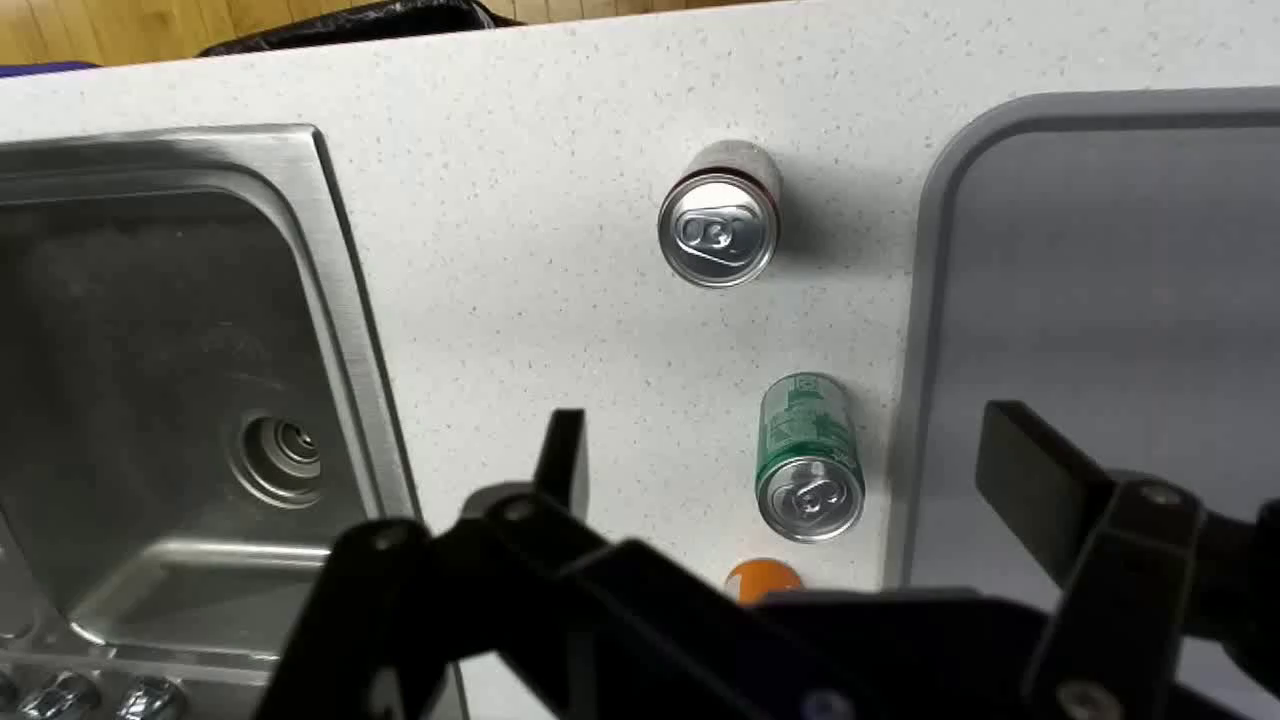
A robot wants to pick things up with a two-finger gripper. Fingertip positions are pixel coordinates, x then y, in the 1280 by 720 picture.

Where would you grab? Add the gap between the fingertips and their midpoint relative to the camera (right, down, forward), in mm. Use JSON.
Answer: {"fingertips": [[738, 468], [881, 465]], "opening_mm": 77, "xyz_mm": [90, 64, 405]}

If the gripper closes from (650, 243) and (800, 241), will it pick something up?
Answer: Yes

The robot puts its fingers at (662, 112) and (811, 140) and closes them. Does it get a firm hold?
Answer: No

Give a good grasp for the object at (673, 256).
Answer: [[649, 190], [797, 240]]

